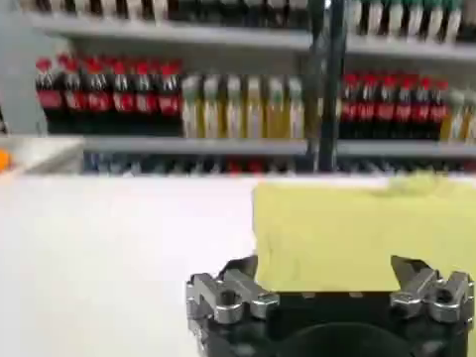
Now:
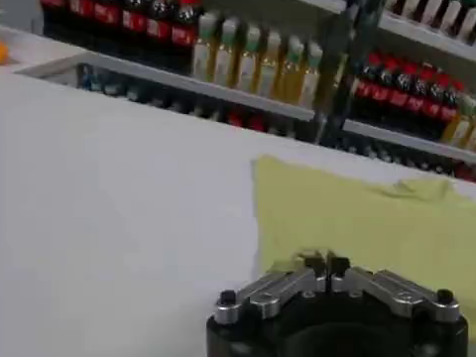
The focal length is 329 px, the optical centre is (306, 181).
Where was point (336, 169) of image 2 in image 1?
[327, 194]
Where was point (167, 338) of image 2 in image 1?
out of view
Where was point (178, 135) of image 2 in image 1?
[168, 197]
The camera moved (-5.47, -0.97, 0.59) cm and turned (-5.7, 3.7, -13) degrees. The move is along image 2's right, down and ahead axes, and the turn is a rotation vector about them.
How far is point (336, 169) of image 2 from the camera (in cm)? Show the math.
Same point in image 1: (327, 194)
Lens distortion: small
Corrected for the turn = (327, 194) rotated by (5.7, -3.7, 13) degrees = (306, 164)
Parallax in x = 306 - 336 = -30 px
Pixels from centre = 306 - 306 = 0 px
Depth = (focal length · move right - pixels from centre · move ahead) / parallax = (329 · (-5.47) - 0 · 0.59) / (-30) = (-1799.63 - 0) / (-30) = -1799.63 / (-30) = 60.0 cm
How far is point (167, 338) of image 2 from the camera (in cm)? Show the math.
Same point in image 1: out of view, so can't triangulate
Depth by eye ≈ 23.6 cm
